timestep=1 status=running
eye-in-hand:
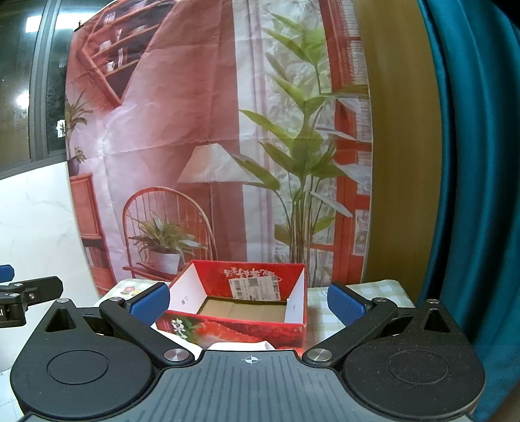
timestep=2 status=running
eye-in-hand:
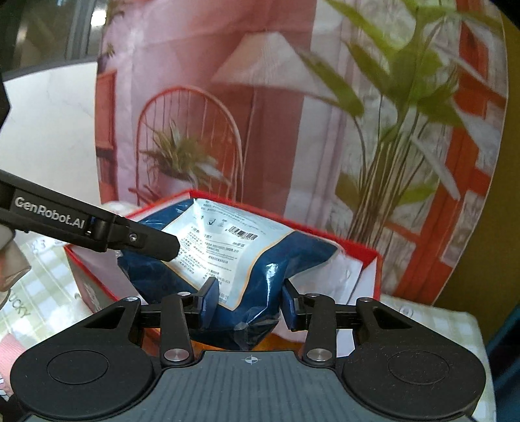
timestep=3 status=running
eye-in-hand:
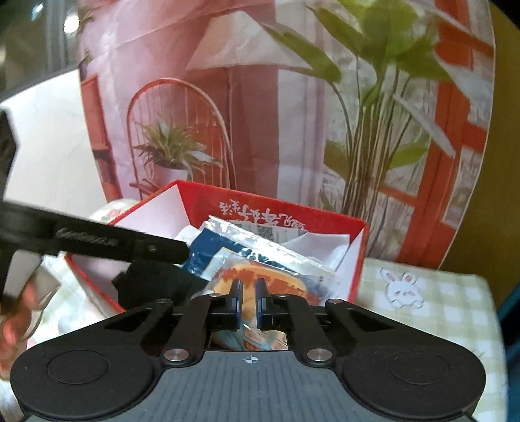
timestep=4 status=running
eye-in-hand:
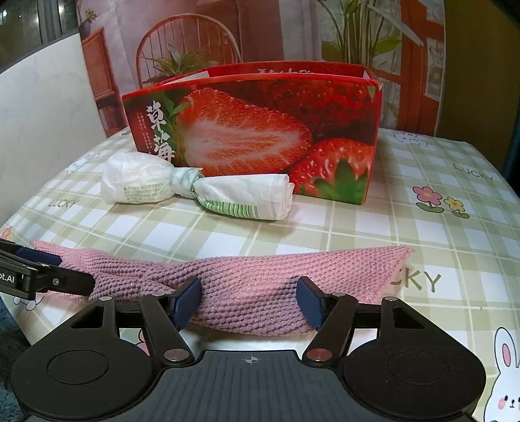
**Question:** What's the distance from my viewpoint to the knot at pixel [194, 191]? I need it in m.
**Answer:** 0.255 meters

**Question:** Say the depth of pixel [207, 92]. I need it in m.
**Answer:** 0.215 meters

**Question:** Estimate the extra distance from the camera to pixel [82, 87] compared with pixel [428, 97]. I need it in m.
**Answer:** 0.430 meters

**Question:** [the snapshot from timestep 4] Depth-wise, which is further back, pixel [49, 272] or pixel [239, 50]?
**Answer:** pixel [239, 50]

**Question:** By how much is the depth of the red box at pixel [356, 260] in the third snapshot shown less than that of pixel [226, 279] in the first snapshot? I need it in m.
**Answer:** 0.415 meters

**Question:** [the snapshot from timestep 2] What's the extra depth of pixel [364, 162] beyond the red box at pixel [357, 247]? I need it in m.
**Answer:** 0.106 meters

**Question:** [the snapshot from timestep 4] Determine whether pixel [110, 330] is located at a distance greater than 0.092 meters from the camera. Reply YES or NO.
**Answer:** NO

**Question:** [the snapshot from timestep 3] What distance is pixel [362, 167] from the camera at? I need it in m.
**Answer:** 0.386 meters

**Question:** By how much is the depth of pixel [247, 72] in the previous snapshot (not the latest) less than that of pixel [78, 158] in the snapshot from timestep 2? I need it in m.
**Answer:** 0.491 meters

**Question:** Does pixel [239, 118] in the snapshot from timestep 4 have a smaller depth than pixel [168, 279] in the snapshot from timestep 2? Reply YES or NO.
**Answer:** NO

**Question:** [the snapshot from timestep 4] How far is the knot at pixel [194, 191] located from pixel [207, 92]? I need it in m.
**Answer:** 0.106 meters

